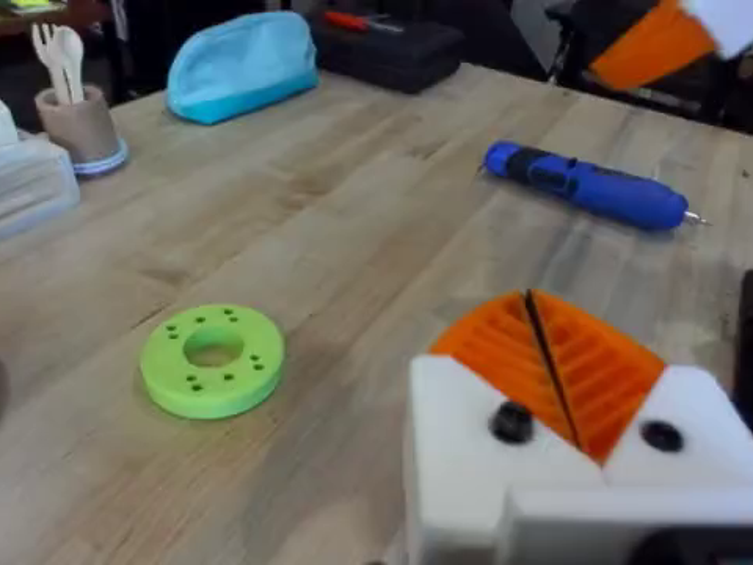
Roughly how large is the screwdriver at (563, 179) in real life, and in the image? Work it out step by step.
True span ≈ 20.3 cm
Endpoints: (485, 156), (685, 216)
Span in pixels = sqrt((685 - 485)^2 + (216 - 156)^2) = 209 px
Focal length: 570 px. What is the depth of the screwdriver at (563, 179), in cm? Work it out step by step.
Depth = focal length * true span / span in pixels = 570 * 20.3 / 209 = 55.4 cm
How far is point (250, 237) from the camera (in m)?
0.49
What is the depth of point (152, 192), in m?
0.54
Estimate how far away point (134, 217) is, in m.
0.51
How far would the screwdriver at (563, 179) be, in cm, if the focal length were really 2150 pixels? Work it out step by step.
Depth = focal length * true span / span in pixels = 2150 * 20.3 / 209 = 208.8 cm
